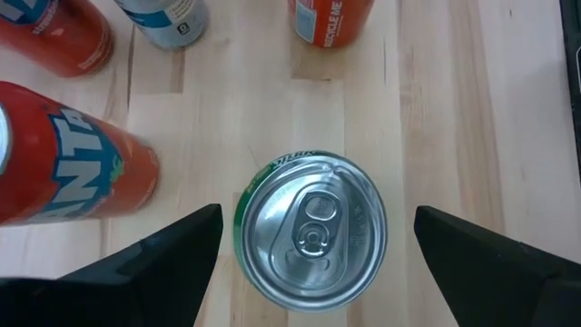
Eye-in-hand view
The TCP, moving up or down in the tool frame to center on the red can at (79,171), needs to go 5 millimetres up.
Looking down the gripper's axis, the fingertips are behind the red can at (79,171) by 34 millimetres.
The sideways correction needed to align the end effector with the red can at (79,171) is 113 millimetres to the left.
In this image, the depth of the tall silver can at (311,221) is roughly 103 millimetres.
